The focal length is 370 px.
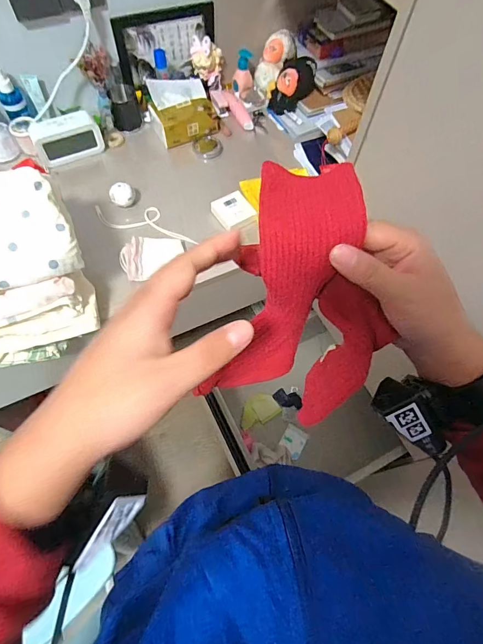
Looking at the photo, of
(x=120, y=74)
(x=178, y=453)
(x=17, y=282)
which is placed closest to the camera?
(x=17, y=282)

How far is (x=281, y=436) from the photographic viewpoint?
101.9cm

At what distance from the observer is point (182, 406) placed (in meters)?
1.316

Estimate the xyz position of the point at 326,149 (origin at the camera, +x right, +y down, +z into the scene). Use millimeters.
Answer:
(198, -401, 866)

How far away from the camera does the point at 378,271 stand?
0.228m

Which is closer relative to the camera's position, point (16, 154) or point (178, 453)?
point (16, 154)

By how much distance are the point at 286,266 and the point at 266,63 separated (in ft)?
2.960

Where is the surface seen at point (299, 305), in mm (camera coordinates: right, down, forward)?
(39, -11, 255)

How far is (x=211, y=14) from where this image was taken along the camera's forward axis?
2.755 feet

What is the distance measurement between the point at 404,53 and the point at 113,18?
2.092ft

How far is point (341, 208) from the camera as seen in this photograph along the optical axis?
22.9 centimetres

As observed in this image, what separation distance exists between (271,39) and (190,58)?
0.648 feet

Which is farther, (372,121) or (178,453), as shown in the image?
(178,453)

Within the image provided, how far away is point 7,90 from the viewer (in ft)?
2.528

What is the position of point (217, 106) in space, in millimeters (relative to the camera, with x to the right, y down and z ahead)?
(-59, -526, 910)

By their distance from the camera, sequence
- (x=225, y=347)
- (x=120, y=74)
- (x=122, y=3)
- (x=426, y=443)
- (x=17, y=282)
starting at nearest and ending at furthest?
(x=225, y=347) < (x=426, y=443) < (x=17, y=282) < (x=122, y=3) < (x=120, y=74)

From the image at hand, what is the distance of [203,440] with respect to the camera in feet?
4.143

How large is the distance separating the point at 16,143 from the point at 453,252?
2.914 ft

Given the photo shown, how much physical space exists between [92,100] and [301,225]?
2.914 feet

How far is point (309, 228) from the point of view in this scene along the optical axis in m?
0.229

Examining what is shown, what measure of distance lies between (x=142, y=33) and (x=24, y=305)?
673 millimetres

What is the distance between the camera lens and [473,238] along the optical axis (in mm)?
467

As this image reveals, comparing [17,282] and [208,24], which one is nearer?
[17,282]
